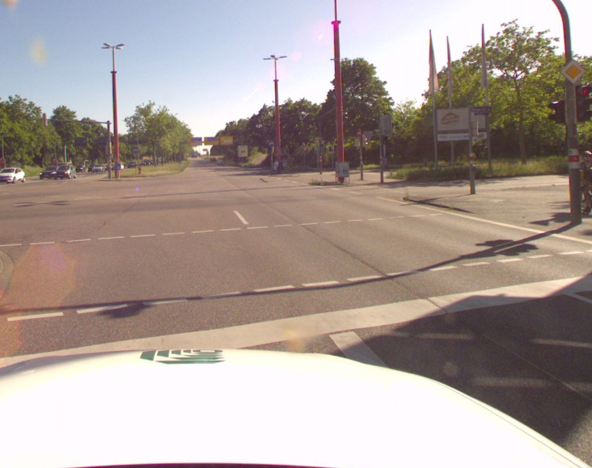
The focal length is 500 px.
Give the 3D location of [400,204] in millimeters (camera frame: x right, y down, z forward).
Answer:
(3164, -1021, 17603)

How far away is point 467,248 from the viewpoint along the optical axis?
968 cm

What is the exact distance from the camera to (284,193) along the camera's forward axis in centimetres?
2285

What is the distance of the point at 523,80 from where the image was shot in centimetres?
3883

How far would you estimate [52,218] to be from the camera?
13.1 metres

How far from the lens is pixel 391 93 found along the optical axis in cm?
6836

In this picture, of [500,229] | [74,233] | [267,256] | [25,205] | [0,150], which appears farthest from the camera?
[0,150]

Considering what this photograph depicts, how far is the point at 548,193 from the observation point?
2134 centimetres

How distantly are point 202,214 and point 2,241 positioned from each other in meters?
5.91

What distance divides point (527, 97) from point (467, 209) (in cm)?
2932

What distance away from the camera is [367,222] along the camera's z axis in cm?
1311

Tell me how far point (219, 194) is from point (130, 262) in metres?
14.9

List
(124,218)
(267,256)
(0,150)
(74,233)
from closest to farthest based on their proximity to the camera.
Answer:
(267,256) < (74,233) < (124,218) < (0,150)

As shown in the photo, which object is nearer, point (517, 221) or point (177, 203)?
point (517, 221)

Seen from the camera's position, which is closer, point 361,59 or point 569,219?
point 569,219

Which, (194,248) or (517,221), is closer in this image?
(194,248)

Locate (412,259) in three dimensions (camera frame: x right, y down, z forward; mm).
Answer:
(1651, 329, 8431)

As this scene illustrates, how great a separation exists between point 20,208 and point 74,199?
396cm

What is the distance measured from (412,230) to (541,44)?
32148 millimetres

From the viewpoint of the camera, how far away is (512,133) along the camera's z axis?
79908mm

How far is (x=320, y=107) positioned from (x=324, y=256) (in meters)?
66.7

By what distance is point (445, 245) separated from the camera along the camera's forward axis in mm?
9918

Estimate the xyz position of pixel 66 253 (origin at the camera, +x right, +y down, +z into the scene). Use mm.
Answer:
(-3978, 395, 8240)
